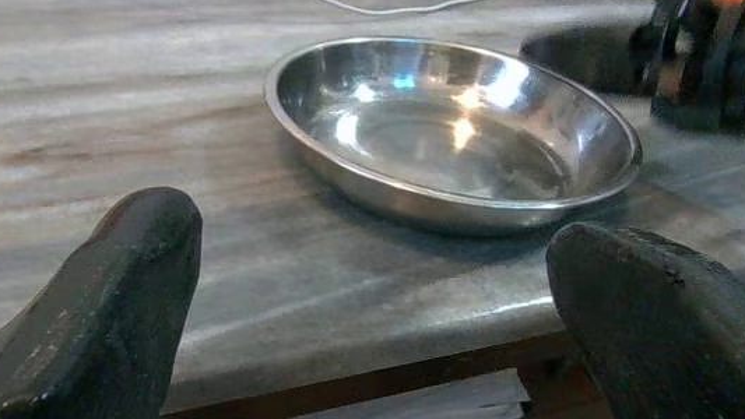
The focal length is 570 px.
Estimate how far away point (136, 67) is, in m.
0.305
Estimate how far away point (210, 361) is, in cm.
15.4
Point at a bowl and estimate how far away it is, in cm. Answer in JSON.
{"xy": [452, 138], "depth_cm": 26.8}
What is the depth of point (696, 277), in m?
0.072
